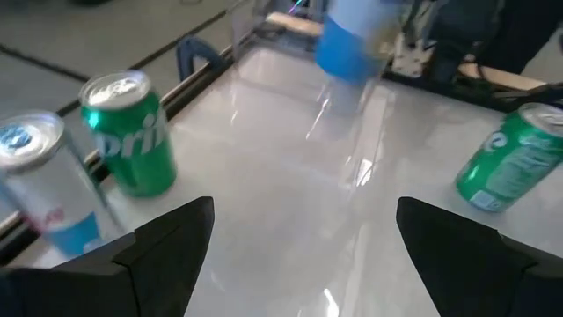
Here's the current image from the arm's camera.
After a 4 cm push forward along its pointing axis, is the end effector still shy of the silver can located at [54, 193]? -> yes
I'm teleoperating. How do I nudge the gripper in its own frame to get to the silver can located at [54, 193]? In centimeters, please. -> left 16.6 cm; down 3.0 cm; forward 7.5 cm
